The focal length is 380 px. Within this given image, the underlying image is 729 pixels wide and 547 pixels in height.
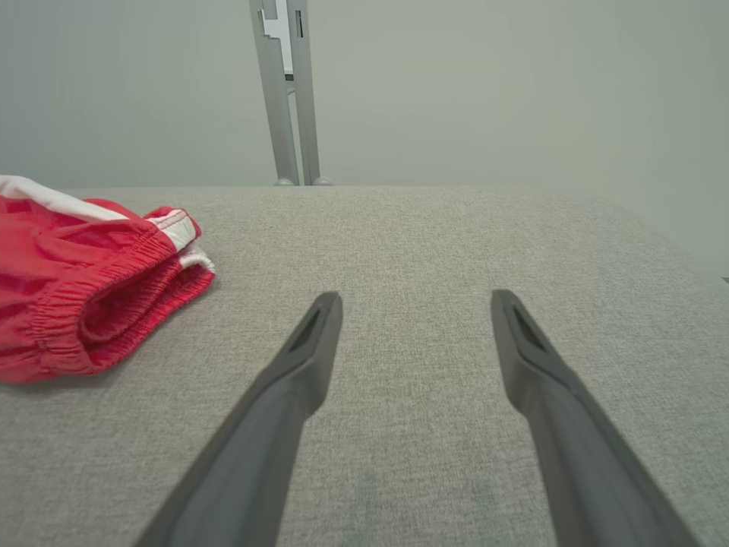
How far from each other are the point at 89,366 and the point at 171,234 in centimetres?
8.3

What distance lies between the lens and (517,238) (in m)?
0.306

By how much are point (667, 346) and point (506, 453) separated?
137 millimetres

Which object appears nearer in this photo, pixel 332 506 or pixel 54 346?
pixel 332 506

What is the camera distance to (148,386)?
0.189 metres

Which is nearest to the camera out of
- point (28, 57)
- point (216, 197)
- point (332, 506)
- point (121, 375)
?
point (332, 506)

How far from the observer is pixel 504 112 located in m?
0.633

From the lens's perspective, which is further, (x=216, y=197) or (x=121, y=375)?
(x=216, y=197)

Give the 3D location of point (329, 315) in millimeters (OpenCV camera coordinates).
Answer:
(-9, 11, 99)

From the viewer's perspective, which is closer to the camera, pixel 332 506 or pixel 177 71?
pixel 332 506

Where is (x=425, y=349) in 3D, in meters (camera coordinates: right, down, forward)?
(0.035, 0.042, 0.207)

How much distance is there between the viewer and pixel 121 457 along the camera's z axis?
0.163m

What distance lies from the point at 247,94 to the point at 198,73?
77 mm

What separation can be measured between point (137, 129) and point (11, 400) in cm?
59.9

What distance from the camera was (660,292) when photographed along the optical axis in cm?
25.2

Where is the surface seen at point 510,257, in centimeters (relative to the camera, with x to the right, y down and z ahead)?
(11.4, -1.2, 28.1)

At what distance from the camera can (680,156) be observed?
646 millimetres

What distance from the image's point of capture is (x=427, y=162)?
0.691m

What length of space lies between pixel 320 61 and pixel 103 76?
13.23 inches

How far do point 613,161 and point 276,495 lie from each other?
81.4 cm

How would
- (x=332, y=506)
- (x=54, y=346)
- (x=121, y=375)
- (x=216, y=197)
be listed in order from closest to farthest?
(x=332, y=506), (x=54, y=346), (x=121, y=375), (x=216, y=197)

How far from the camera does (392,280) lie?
10.00 inches

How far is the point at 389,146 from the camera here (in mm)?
677
